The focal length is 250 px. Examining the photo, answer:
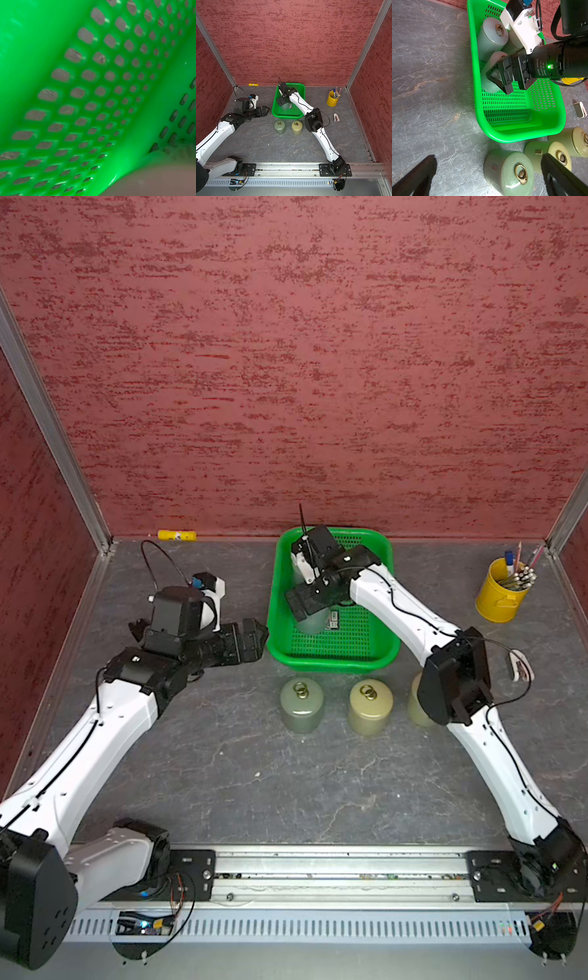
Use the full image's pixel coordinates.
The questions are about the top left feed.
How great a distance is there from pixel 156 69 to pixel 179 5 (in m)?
0.035

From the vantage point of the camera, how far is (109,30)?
0.312 ft

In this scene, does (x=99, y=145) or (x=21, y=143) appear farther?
(x=99, y=145)

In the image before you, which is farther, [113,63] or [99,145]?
[99,145]

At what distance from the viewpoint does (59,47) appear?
0.275 ft

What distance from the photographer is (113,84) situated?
0.115 meters

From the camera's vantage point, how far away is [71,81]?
9.5 centimetres

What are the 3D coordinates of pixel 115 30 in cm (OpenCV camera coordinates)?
(0.7, -2.4, 9.7)

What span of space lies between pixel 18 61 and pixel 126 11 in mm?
40

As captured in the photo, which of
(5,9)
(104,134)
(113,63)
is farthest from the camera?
(104,134)

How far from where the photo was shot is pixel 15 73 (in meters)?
0.082

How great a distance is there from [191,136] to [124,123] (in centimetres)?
4.3

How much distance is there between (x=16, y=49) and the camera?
0.262 ft

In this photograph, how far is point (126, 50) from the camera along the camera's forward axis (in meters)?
0.109

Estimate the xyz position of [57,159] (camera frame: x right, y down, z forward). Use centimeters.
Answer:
(-1.5, 2.4, 11.6)

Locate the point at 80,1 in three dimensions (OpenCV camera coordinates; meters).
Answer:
(-0.004, -0.026, 0.080)

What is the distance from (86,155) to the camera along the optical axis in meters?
0.133

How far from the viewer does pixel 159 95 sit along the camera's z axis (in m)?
0.152

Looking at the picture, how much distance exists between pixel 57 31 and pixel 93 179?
9.7 centimetres

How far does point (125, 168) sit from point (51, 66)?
9.3 centimetres

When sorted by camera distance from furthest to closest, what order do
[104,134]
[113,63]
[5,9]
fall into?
[104,134]
[113,63]
[5,9]

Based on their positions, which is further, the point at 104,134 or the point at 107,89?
the point at 104,134

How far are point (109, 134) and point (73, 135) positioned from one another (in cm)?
2.8
